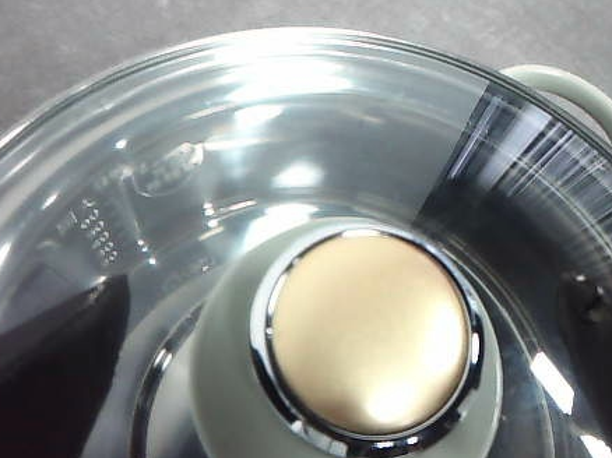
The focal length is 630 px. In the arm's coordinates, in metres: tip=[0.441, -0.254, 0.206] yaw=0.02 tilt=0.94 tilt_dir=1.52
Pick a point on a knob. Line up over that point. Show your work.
Knob: pixel (370, 338)
Spot straight below the gripper: (345, 292)
Gap right in the image: about 0.005 m
Gap up in the image: about -0.010 m
Image right, in the arm's axes = (cos(yaw), sin(yaw)) = (cos(0.02), sin(0.02)) = (1.000, 0.020)
Image up, in the arm's axes = (-sin(yaw), cos(yaw)) = (-0.020, 1.000)
Move = gap right * image right + gap up * image up = 0.005 * (1.000, 0.020) + (-0.010) * (-0.020, 1.000) = (0.005, -0.010) m
Target = tip + move = (0.441, -0.254) + (0.005, -0.010) = (0.446, -0.264) m
Distance to move = sqrt(0.005^2 + (-0.010)^2) = 0.011 m
Lined up before the move (within 0.02 m)? 0.011 < 0.02, so yes
